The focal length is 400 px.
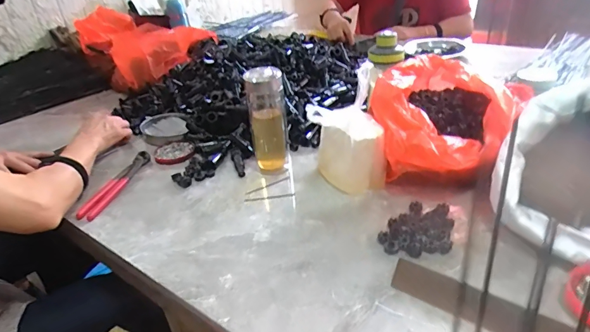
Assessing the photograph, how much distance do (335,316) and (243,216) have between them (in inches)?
9.17

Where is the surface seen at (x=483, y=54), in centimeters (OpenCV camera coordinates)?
(56.4, -33.2, 120.7)

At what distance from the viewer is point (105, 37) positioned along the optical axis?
1.372 metres

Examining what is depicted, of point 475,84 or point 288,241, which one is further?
point 475,84

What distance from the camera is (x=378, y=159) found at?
0.641 meters

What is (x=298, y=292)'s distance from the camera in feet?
1.602

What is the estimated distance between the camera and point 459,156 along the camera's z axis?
1.926 feet

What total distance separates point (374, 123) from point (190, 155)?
36.8 centimetres

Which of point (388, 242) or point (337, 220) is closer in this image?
point (388, 242)

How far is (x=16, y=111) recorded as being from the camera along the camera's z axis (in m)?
1.158

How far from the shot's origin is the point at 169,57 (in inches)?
41.82

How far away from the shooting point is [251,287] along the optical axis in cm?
50.0

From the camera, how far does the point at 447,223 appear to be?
1.828 ft

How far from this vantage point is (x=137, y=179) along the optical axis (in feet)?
2.477

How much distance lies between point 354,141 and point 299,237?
167mm

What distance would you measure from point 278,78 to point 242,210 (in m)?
0.222

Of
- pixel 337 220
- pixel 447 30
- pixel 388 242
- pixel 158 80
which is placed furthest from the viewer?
pixel 447 30

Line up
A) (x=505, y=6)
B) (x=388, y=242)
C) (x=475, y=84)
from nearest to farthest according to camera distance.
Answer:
(x=388, y=242) → (x=475, y=84) → (x=505, y=6)

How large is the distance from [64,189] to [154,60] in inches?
21.16

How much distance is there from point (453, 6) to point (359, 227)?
4.195 ft

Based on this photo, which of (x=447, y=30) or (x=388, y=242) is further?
(x=447, y=30)

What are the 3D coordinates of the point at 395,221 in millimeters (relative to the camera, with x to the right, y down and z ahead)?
(143, 79, 576)

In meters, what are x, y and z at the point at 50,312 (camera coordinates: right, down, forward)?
(-0.404, 0.241, 0.668)
